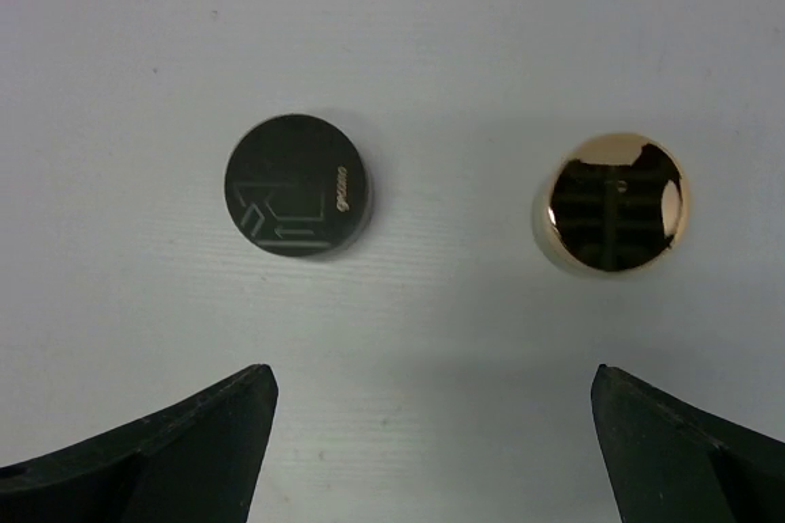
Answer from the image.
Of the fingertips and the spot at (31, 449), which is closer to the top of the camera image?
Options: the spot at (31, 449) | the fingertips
the fingertips
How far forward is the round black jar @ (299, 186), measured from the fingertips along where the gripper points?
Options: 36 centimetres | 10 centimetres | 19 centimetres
10 centimetres
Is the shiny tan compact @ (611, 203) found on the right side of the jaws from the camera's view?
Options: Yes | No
Yes
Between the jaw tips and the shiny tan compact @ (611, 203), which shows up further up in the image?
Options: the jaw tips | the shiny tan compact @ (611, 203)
the shiny tan compact @ (611, 203)
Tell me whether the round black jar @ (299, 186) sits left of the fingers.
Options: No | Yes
Yes
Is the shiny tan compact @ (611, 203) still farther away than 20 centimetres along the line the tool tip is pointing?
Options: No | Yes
No
